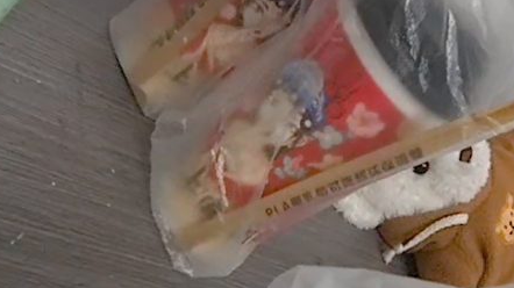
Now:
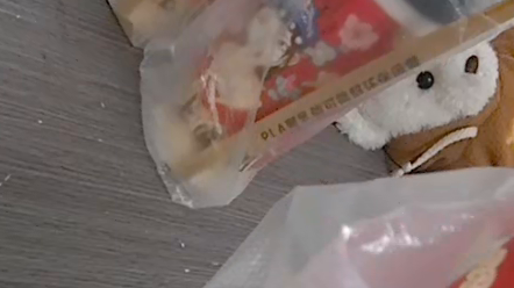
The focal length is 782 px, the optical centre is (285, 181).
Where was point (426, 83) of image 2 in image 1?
[422, 169]
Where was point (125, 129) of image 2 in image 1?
[132, 195]
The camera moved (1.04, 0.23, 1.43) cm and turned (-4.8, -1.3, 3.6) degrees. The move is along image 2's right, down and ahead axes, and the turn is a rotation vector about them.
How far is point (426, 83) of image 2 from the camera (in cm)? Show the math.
Match in image 1: (422, 169)
Lens distortion: small, but non-square pixels can throw off triangulation
Depth by eye: about 57.0 cm
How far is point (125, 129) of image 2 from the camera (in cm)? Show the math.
Match in image 1: (132, 195)
Lens distortion: small
Corrected for the turn = (132, 195) rotated by (4.8, 1.3, -3.6) degrees = (149, 139)
Shift in x = 149 - 125 = 24 px
Pixels from centre = 149 - 285 = -136 px
Depth = (focal length * move right - pixels from centre * move ahead) / shift = (782 * 1.04 - (-136) * 1.43) / 24 = (813.28 - (-194.48)) / 24 = 1007.76 / 24 = 42.0 cm
